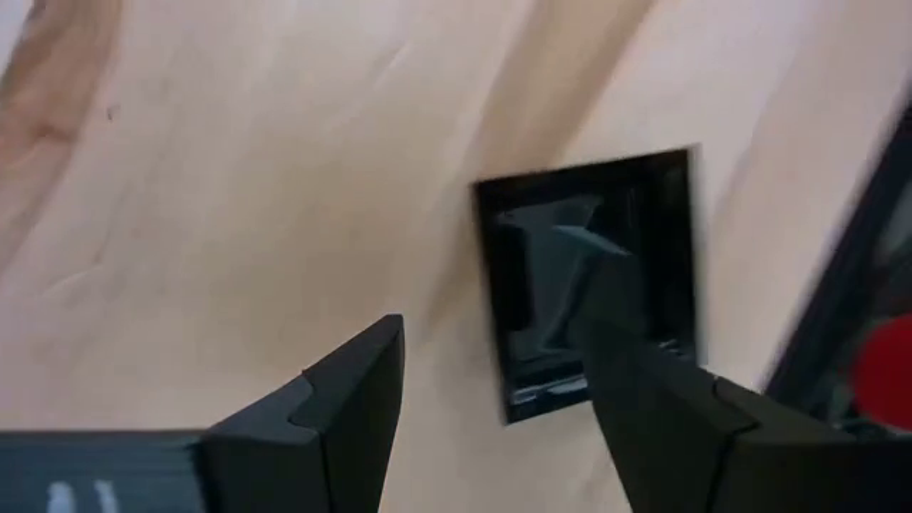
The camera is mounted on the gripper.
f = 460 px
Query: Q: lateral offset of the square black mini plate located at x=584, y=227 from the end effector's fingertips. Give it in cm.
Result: right 2.5 cm
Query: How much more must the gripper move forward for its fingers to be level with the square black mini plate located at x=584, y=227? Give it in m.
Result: roughly 0.030 m
